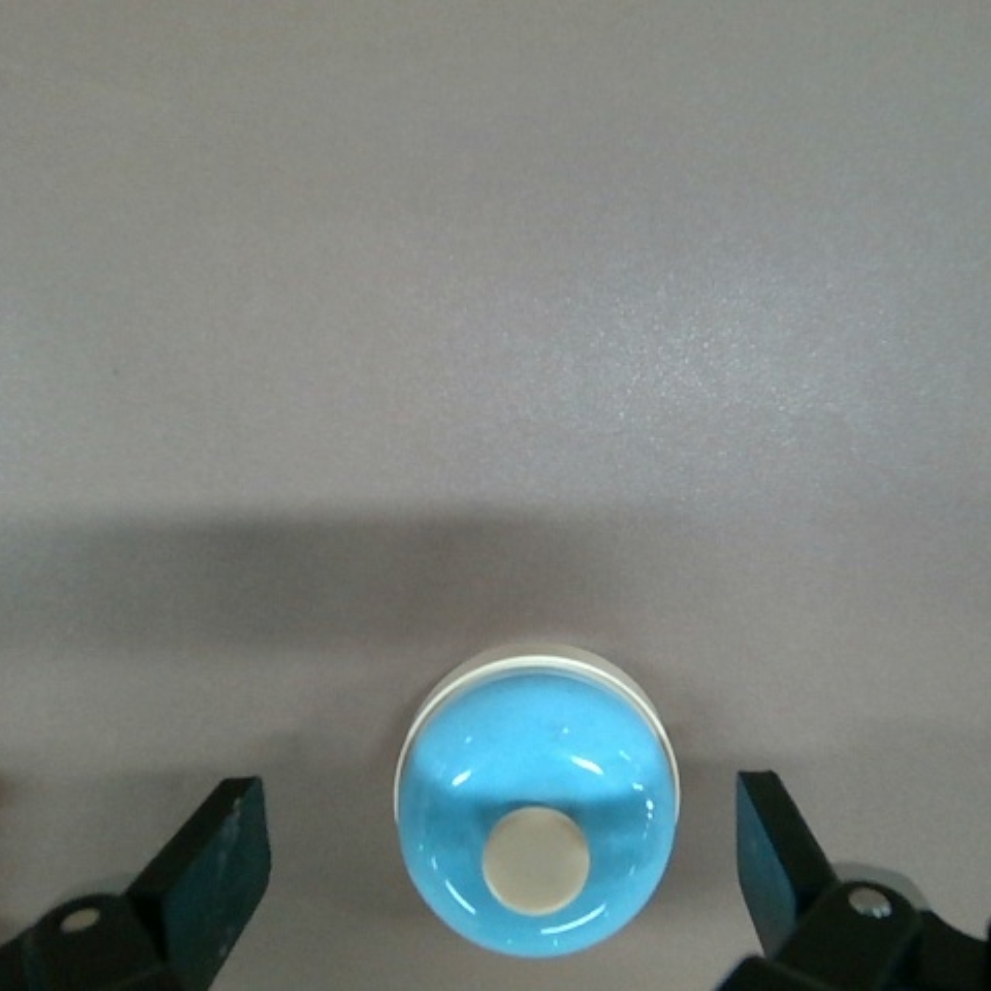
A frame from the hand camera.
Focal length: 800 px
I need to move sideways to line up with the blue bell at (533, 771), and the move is 7 mm right.
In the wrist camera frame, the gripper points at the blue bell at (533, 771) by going up.
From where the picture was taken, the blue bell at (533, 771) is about 144 mm away.
